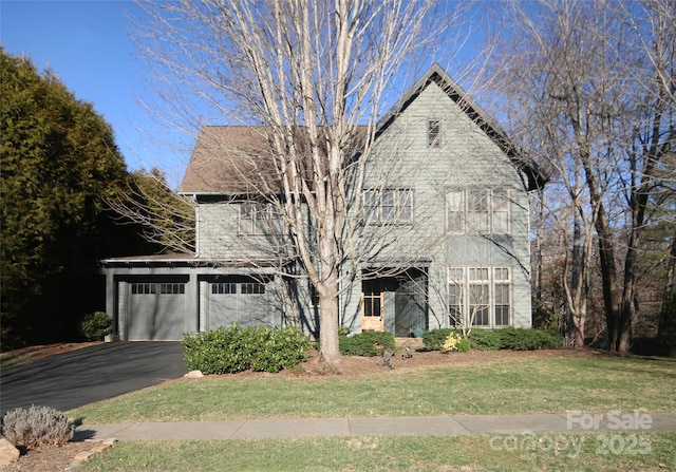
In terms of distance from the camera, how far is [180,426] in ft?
26.2

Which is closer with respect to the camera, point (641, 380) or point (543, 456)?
point (543, 456)

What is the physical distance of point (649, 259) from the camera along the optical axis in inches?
1067

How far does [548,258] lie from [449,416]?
27623mm

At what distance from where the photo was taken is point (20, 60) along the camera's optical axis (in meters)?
20.2

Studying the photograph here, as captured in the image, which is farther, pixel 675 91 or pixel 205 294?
pixel 205 294

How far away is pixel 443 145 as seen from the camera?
17844 mm

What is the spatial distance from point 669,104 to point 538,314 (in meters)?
10.2

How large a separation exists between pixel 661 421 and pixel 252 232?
13.2 meters

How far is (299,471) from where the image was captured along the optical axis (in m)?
5.84

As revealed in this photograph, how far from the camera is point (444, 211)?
59.6ft

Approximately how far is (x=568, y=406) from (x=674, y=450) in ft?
8.02

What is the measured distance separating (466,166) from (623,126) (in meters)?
5.04

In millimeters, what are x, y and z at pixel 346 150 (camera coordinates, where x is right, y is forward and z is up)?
(243, 14344, 2315)

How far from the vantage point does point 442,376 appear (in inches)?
469

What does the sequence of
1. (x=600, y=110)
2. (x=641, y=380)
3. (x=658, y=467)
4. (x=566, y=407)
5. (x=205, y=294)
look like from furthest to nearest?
1. (x=205, y=294)
2. (x=600, y=110)
3. (x=641, y=380)
4. (x=566, y=407)
5. (x=658, y=467)

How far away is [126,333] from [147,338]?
0.92m

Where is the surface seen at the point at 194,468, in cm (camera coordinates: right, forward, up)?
(-163, 605, -265)

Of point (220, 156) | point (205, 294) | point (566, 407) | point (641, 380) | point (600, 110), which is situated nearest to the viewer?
point (566, 407)

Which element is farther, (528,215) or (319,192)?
(528,215)

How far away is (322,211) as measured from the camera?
12.8m

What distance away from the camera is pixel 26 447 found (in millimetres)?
6551

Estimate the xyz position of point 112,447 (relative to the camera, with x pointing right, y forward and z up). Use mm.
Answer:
(-2919, 6859, -2734)
